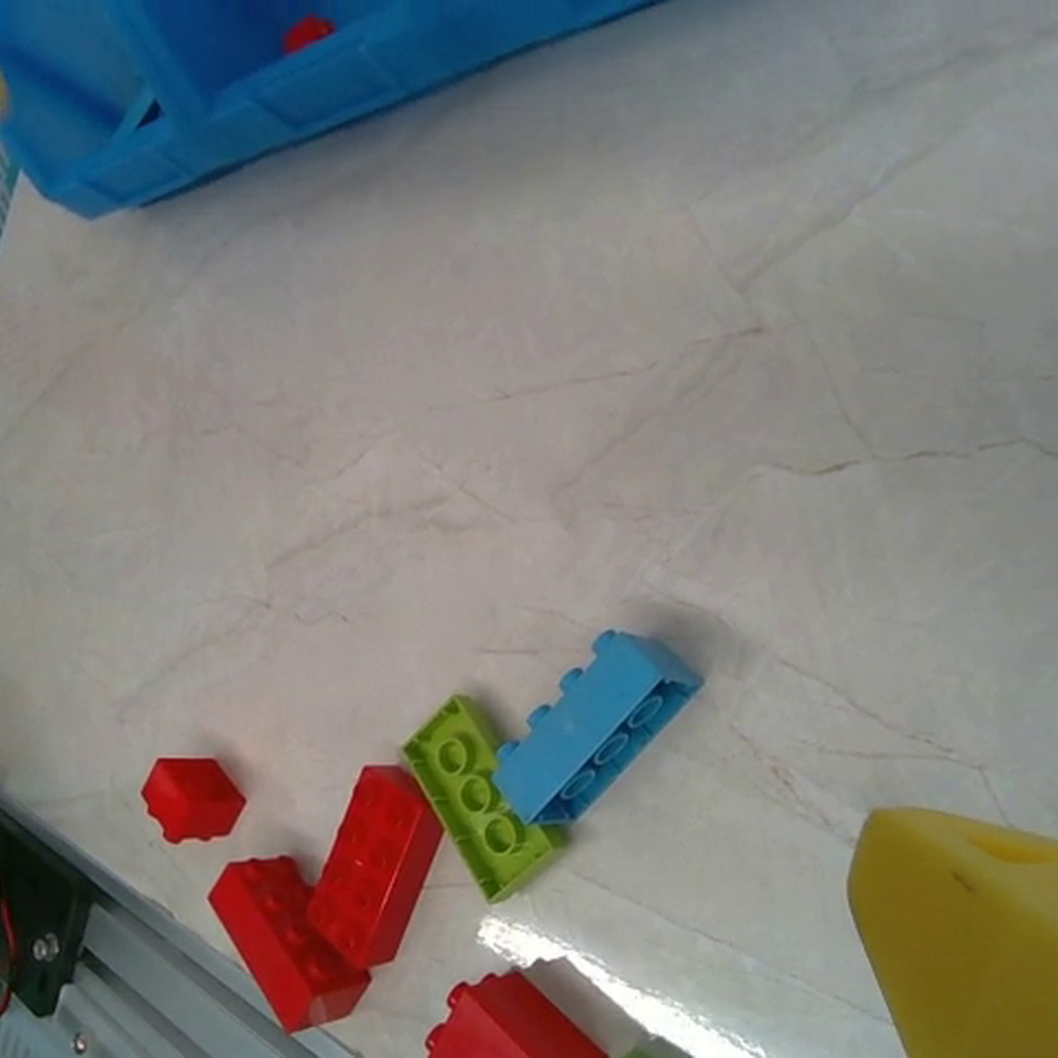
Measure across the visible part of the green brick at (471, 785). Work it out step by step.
Real span ~ 6.5 cm
Edge pixels: (428, 722), (532, 875)
Apparent span = sqrt((532 - 428)**2 + (875 - 722)**2) = 185 px
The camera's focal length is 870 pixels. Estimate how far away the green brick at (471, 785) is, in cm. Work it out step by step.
Depth = focal length * real span / apparent span = 870 * 6.5 / 185 = 30.6 cm
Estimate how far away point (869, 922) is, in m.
0.091
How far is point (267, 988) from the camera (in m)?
0.312
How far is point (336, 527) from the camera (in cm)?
38.4
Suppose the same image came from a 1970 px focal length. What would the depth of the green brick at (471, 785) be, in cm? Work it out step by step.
Depth = focal length * real span / apparent span = 1970 * 6.5 / 185 = 69.2 cm
